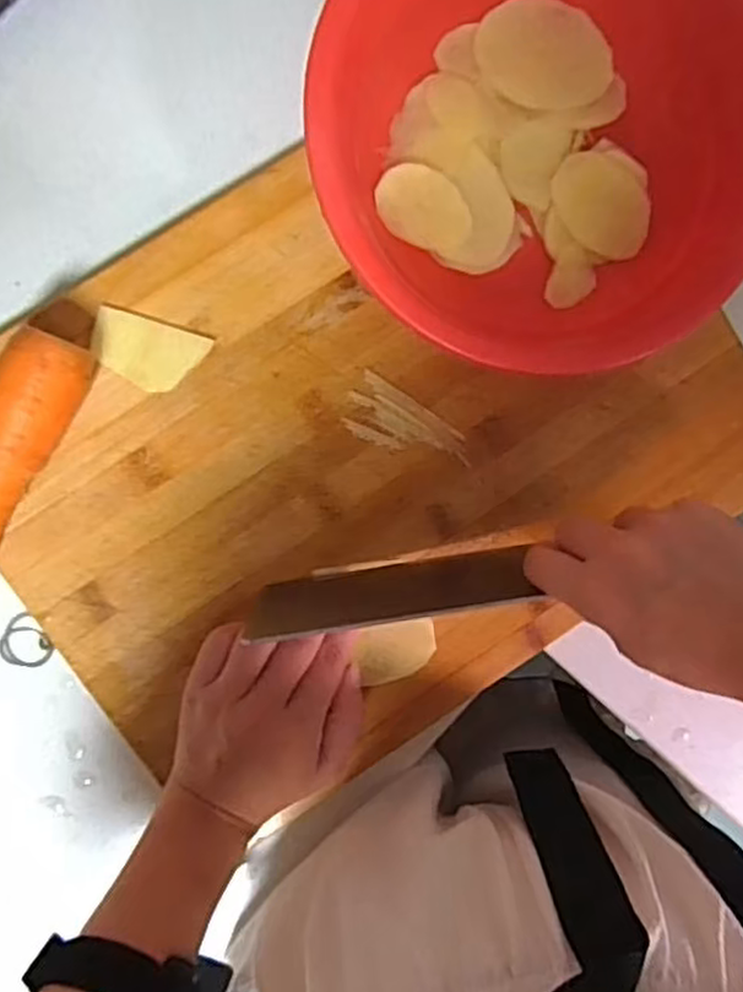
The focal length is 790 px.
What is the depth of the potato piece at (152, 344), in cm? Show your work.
Opposite edges: (95, 314), (210, 352)
Real span ≈ 6.4 cm
Span in the image = √((210 − 95)² + (352 − 314)²) = 121 px
Distance = focal length × real span / span in the image = 790 × 6.4 / 121 = 41.8 cm
